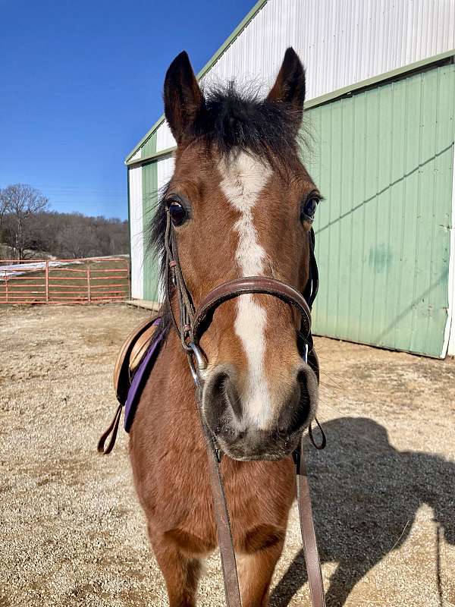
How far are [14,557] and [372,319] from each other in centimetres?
706

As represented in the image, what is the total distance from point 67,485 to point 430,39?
854 cm

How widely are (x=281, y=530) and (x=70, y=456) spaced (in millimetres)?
3031

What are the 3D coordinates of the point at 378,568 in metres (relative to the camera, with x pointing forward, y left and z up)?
(2.54, -0.99, -1.74)

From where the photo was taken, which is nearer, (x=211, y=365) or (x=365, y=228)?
(x=211, y=365)

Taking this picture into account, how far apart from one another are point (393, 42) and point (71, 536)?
8.89 metres

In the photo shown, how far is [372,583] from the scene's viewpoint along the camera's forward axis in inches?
95.9

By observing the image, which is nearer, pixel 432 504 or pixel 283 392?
pixel 283 392

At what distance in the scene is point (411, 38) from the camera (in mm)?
6922

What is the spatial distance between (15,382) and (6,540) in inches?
153

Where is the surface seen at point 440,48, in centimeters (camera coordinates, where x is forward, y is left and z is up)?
(656, -362, 432)

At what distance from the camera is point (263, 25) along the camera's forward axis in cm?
923

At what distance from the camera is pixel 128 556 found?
2.62 m

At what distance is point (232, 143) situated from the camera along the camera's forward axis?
1.35m

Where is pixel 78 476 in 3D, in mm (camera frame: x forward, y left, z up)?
(3613, 1390, -1610)

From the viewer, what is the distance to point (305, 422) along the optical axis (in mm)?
1072

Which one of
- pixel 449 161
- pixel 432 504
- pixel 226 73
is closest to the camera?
pixel 432 504

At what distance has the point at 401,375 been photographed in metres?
6.31

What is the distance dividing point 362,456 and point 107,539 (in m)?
2.53

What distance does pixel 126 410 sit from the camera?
2.24m

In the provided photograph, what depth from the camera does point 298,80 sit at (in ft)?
5.83

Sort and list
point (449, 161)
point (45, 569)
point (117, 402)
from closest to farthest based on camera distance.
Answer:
point (45, 569) → point (117, 402) → point (449, 161)

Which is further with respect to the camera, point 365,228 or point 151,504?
point 365,228
